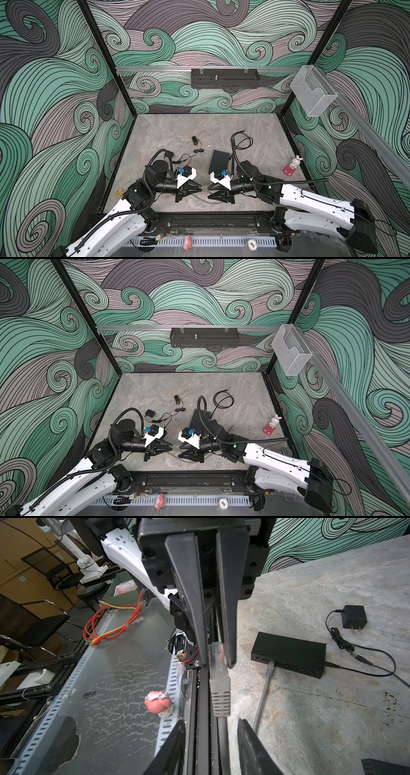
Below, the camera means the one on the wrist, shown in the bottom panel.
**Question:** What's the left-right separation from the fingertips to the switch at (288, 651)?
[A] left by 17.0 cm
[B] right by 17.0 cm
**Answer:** [B]

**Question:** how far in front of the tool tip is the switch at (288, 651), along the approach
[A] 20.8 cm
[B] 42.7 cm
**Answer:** [A]

